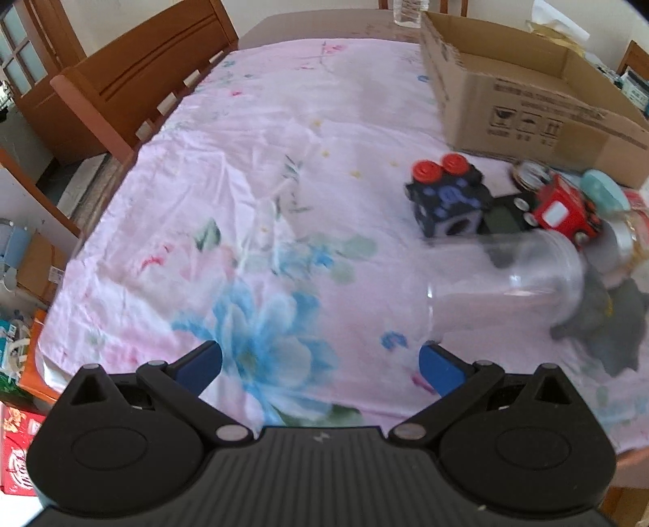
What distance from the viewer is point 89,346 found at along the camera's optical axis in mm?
170

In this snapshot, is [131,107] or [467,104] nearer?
[467,104]

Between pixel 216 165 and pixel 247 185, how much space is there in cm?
4.5

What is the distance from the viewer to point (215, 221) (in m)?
0.206

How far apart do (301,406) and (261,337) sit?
4.4cm

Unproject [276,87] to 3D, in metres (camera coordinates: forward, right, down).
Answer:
(0.293, -0.051, -0.209)

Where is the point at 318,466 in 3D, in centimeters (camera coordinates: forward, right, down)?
(4.9, -0.1, 3.7)

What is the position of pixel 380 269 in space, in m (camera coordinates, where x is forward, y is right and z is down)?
(0.176, 0.035, -0.002)

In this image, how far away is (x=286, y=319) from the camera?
0.165 metres

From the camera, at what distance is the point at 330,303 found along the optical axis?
0.169 m

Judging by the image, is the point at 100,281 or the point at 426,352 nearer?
the point at 426,352

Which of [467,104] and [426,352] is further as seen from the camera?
[467,104]

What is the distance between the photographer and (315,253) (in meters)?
0.184

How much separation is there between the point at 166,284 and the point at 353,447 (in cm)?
17.3

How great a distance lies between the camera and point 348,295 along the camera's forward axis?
170 mm

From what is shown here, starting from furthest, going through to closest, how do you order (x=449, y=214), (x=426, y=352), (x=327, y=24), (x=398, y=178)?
(x=327, y=24), (x=398, y=178), (x=449, y=214), (x=426, y=352)

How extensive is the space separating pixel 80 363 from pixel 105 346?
30mm

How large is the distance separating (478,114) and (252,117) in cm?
20.6

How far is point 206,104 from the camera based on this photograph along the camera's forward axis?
296 millimetres

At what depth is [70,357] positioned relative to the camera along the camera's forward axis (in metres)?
0.166

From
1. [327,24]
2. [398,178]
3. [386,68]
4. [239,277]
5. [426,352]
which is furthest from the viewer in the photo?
[327,24]

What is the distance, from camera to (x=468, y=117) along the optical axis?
185 mm

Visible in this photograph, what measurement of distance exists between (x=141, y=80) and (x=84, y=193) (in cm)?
164.6
